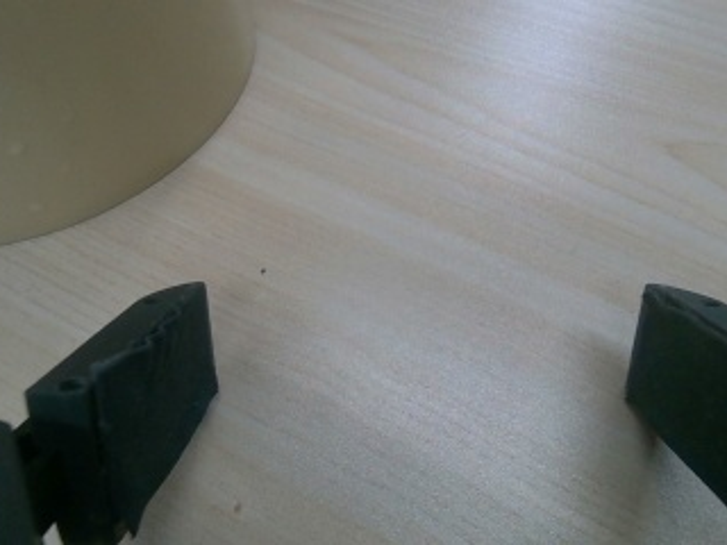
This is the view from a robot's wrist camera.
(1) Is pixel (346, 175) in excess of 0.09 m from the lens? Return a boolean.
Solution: true
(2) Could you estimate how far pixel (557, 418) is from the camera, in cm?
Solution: around 9.6 cm
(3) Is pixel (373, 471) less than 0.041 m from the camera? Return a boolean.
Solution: false
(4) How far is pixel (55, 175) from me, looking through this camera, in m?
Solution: around 0.107 m
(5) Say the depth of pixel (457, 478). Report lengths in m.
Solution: around 0.092 m
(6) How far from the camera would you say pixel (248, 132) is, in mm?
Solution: around 134 mm
